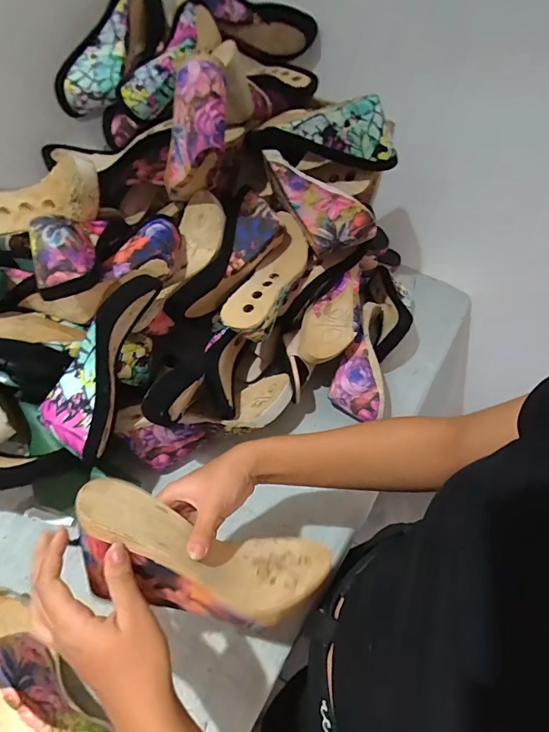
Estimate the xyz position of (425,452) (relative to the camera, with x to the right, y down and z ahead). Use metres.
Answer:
(0.138, 0.079, 0.371)

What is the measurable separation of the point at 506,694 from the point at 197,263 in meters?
0.551

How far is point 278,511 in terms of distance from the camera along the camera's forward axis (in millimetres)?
539

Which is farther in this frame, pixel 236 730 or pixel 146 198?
pixel 146 198

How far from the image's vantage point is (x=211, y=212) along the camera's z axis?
59.3 cm

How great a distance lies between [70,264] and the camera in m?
0.428

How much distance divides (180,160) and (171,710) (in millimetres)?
577

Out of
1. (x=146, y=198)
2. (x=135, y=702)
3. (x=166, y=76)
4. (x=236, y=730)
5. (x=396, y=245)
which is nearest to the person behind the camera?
(x=135, y=702)

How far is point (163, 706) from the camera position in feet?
0.853

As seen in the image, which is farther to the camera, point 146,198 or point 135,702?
point 146,198

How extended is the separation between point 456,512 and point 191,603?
0.766 ft

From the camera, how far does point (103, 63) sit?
56.7cm

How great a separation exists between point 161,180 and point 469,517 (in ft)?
2.001

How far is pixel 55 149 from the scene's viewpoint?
2.123ft

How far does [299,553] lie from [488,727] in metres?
0.259

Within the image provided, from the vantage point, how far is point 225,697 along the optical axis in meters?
0.427

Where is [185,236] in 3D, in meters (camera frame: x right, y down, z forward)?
(-0.136, -0.197, 0.622)

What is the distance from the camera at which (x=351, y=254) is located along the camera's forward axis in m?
0.619

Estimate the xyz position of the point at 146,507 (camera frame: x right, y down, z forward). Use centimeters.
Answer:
(-10.9, 12.1, 34.7)

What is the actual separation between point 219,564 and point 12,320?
1.225 ft

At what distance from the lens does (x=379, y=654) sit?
0.252m

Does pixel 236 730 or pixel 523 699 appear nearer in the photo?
pixel 523 699

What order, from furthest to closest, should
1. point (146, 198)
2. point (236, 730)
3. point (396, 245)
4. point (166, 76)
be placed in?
point (396, 245) → point (146, 198) → point (166, 76) → point (236, 730)
